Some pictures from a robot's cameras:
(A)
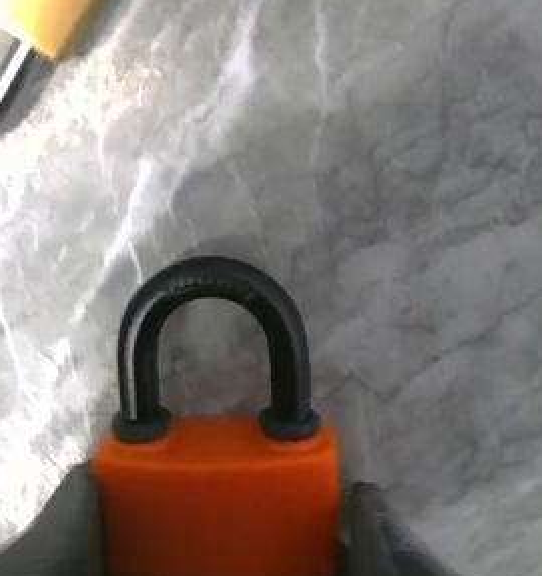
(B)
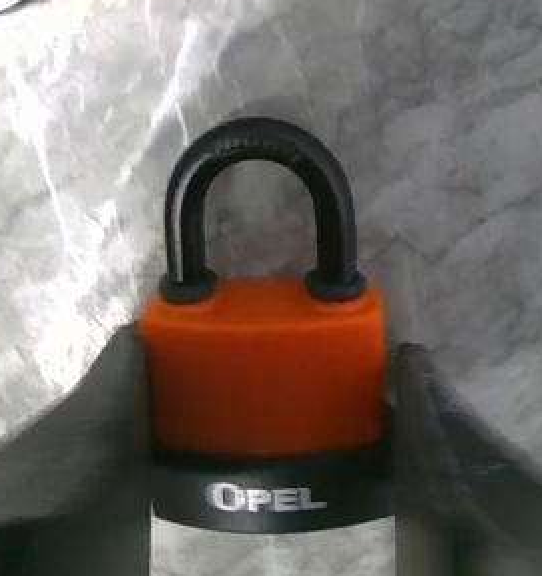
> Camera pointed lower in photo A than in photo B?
no
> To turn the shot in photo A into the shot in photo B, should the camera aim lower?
yes
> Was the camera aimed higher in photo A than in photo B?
yes
